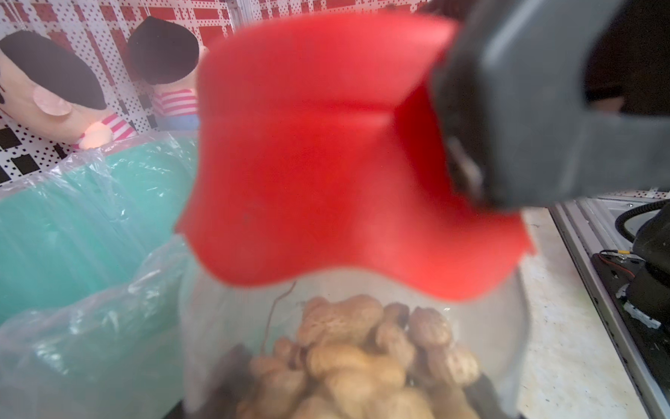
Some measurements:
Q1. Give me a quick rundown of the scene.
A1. A container with a red top fills the middle of the view, with a dark gripper part reaching in from the upper right. To the left are a teal bin with a clear plastic liner and two cartoon-style figures in striped tops. A pale work surface and some dark hardware with cables are on the right.

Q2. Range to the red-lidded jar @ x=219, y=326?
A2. 5.9 cm

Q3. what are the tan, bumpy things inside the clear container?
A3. Peanuts in their shells

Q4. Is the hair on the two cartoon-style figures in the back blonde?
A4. No, it's black.

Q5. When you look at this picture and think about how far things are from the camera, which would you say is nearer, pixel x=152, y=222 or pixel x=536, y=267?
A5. pixel x=152, y=222

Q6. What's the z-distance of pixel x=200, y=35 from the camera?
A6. 56.1 cm

